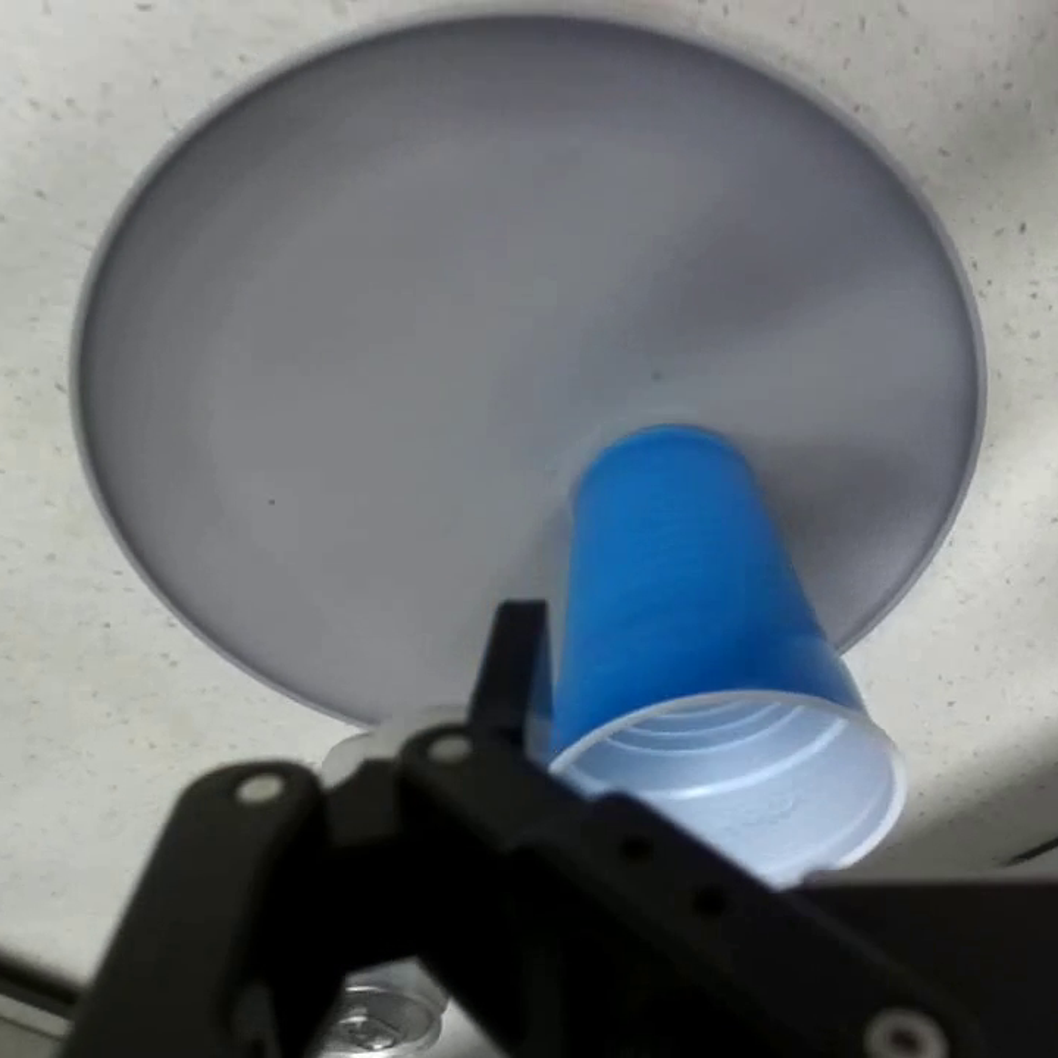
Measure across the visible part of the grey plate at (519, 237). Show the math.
True size: about 25.0 cm
Edge pixels: (77, 425), (963, 279)
Apparent size = sqrt((963 - 77)^2 + (425 - 279)^2) = 898 px
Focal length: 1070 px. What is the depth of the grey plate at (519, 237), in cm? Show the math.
Depth = focal length * true size / apparent size = 1070 * 25.0 / 898 = 29.8 cm
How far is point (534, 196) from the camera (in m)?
0.28
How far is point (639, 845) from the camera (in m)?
0.09
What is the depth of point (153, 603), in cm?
36.8
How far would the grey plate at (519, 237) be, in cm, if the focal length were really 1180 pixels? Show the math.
Depth = focal length * true size / apparent size = 1180 * 25.0 / 898 = 32.9 cm
